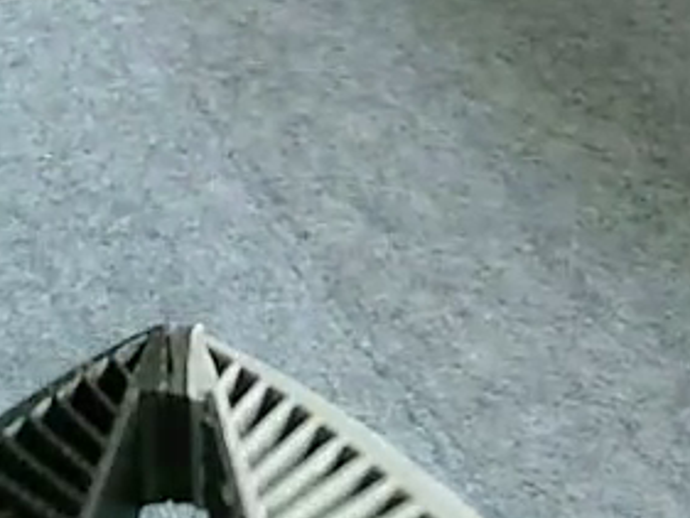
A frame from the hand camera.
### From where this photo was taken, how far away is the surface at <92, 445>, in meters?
Approx. 0.110 meters.

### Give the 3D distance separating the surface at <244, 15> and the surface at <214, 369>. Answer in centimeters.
Approx. 44.6 centimeters.

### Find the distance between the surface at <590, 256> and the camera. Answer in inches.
Approx. 19.2 inches.

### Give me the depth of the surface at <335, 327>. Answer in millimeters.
Approx. 424 millimeters.

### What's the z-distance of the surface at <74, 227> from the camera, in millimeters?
Approx. 424 millimeters.

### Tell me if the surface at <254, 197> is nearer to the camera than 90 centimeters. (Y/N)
Y.

